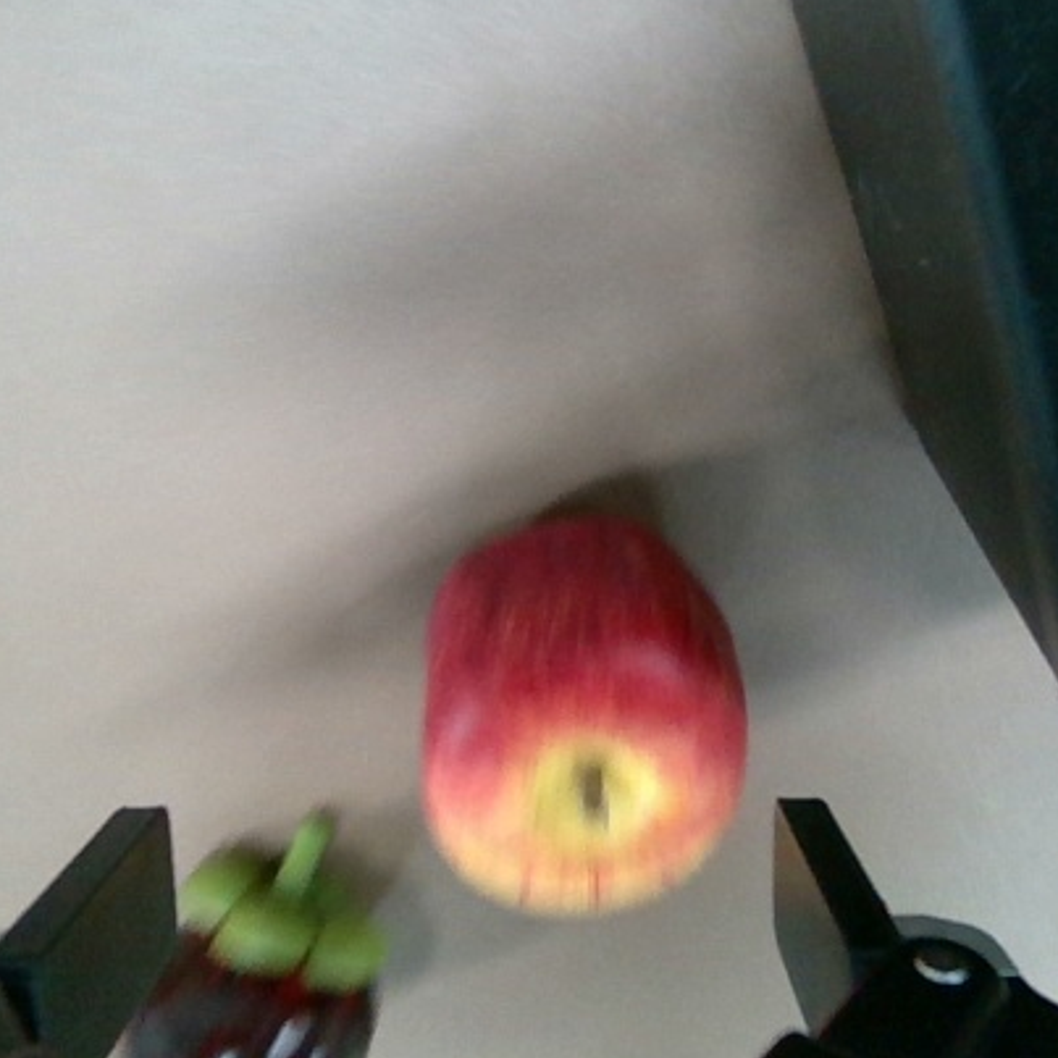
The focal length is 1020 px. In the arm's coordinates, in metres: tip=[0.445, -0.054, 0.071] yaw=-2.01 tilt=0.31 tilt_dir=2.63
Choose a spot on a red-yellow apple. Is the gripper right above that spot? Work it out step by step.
Red-yellow apple: at (584, 715)
Spot straight below the gripper: (487, 751)
Offset right in the image ≈ 0.017 m
Offset up in the image ≈ 0.006 m
Image right, in the arm's axes = (cos(yaw), sin(yaw)) = (cos(-2.01), sin(-2.01)) = (-0.425, -0.905)
Image up, in the arm's axes = (-sin(yaw), cos(yaw)) = (0.905, -0.425)
Move = offset right × image right + offset up × image up = 0.017 × (-0.425, -0.905) + 0.006 × (0.905, -0.425) = (-0.002, -0.018) m
New position = tip + move = (0.445, -0.054) + (-0.002, -0.018) = (0.443, -0.072) m
Distance to move = √((-0.002)² + (-0.018)²) = 0.018 m
Lined up (within 0.02 m)? 0.018 < 0.02, so yes
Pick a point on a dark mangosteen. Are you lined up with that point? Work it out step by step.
Dark mangosteen: at (253, 975)
Spot straight below the gripper: (487, 751)
Offset right in the image ≈ -0.061 m
Offset up in the image ≈ -0.087 m
Image right, in the arm's axes = (cos(yaw), sin(yaw)) = (cos(-2.01), sin(-2.01)) = (-0.425, -0.905)
Image up, in the arm's axes = (-sin(yaw), cos(yaw)) = (0.905, -0.425)
Move = offset right × image right + offset up × image up = -0.061 × (-0.425, -0.905) + (-0.087) × (0.905, -0.425) = (-0.053, 0.092) m
New position = tip + move = (0.445, -0.054) + (-0.053, 0.092) = (0.392, 0.038) m
Distance to move = √((-0.053)² + 0.092²) = 0.106 m
Lined up (within 0.02 m)? 0.106 ≥ 0.02, so no
